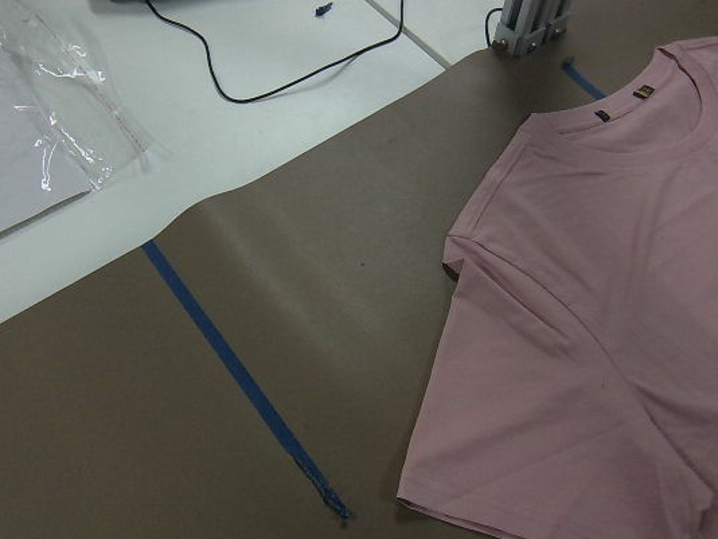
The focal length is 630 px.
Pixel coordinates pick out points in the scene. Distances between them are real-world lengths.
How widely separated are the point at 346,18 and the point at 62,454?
60.5 centimetres

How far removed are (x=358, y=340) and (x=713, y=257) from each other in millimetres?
279

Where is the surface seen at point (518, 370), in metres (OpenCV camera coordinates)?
(0.110, 0.070, 0.433)

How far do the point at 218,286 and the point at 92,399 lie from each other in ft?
0.381

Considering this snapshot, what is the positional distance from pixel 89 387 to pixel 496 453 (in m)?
0.277

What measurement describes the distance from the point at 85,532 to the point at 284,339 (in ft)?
0.569

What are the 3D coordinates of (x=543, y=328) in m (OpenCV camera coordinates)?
(0.132, 0.042, 0.449)

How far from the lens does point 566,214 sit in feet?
1.646

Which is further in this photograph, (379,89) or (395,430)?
(379,89)

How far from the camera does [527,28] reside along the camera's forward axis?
1.860 ft

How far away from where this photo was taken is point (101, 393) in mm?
420

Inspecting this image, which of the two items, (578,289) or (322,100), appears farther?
(322,100)

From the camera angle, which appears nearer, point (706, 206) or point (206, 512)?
point (206, 512)

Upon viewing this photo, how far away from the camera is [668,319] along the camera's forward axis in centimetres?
45.5

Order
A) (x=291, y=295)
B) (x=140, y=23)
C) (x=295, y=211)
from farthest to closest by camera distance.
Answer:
(x=140, y=23), (x=295, y=211), (x=291, y=295)

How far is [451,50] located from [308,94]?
0.184 m

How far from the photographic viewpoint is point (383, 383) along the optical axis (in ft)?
1.399

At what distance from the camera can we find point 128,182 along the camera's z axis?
64.3cm

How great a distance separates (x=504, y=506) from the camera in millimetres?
386

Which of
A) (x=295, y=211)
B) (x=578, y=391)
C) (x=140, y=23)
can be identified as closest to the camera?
(x=578, y=391)

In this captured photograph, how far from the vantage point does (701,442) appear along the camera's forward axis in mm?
408

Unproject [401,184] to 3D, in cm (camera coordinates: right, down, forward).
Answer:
(3.5, -6.9, 51.5)

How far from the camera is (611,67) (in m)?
0.587
